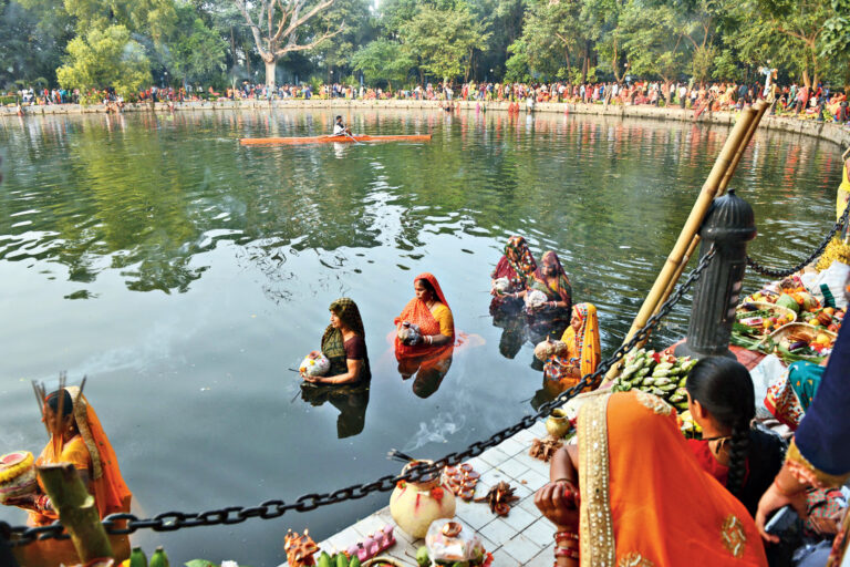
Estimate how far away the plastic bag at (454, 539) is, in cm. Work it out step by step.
Edge pixels: (425, 546), (483, 546)
True size ≈ 33.6 cm
Size in pixels = 483 − 425 = 58 px
Focal length ≈ 580 px
Depth = focal length × true size ÷ size in pixels = 580 × 33.6 ÷ 58 = 336.0 cm
